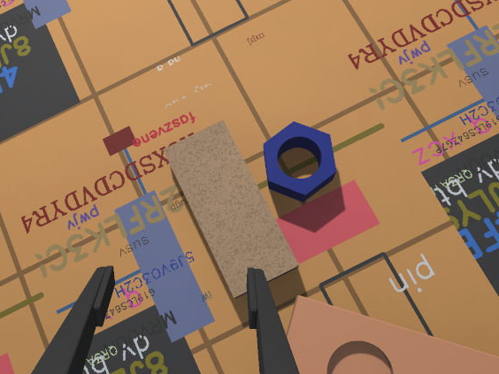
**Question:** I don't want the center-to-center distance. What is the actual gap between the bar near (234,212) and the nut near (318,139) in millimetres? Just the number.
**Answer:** 4

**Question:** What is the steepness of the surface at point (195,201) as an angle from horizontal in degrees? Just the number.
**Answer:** 0

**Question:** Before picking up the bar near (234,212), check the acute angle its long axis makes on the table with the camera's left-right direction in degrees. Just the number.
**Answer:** 63

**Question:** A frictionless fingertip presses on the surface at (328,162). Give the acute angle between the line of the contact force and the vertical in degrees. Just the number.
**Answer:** 0

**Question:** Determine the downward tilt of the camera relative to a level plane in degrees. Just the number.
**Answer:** 76

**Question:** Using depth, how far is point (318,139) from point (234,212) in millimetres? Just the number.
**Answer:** 42

